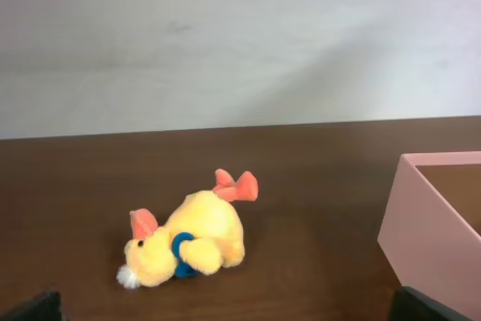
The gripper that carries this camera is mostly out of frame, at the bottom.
The yellow plush duck — how far ahead of the fingertips along the approach axis?
Estimated 17.2 cm.

In this picture, the yellow plush duck is left of the gripper or right?
The yellow plush duck? left.

